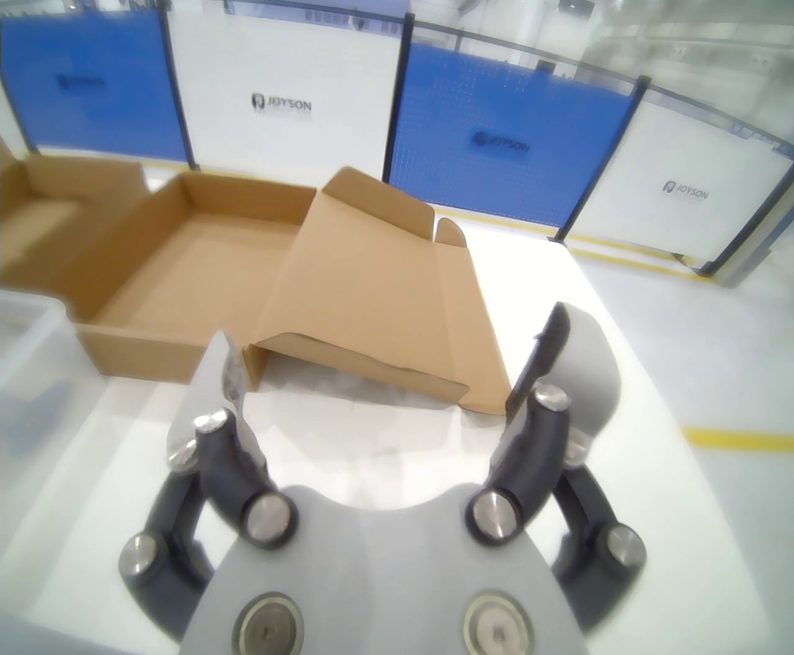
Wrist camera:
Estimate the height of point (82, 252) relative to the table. It's 6.1 cm up.
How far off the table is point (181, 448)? It's 18.5 cm up.
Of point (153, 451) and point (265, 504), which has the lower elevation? Point (153, 451) is lower.
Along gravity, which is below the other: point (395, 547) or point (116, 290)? It's point (116, 290).
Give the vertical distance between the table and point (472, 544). Its height is 20.9 cm.
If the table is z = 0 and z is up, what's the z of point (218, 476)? Its height is 19.4 cm.
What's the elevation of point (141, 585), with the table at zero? Its height is 18.6 cm.
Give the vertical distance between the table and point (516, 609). It's 21.2 cm up.
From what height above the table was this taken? The camera is at 27.3 cm.
